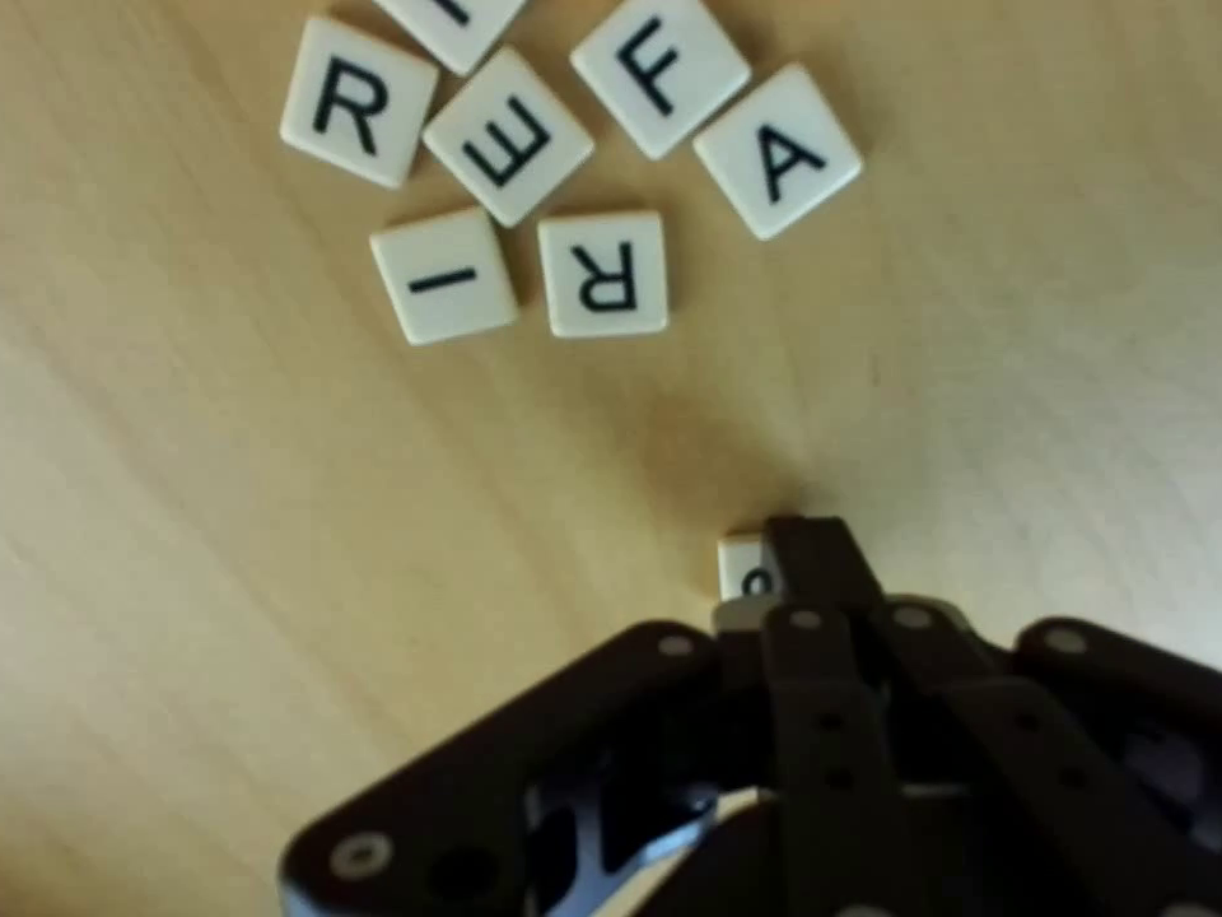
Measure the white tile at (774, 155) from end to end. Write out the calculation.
Real size ≈ 1.9 cm
Endpoints: (725, 191), (833, 114)
Apparent size = √((833 − 725)² + (191 − 114)²) = 133 px
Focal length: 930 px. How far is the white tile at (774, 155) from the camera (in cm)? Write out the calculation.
Distance from the camera = focal length × real size ÷ apparent size = 930 × 1.9 ÷ 133 = 13.3 cm
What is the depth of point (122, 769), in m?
0.201
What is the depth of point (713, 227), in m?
0.146
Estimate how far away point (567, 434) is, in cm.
16.3
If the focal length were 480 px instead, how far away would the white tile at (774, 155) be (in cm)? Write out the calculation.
Distance from the camera = focal length × real size ÷ apparent size = 480 × 1.9 ÷ 133 = 6.9 cm
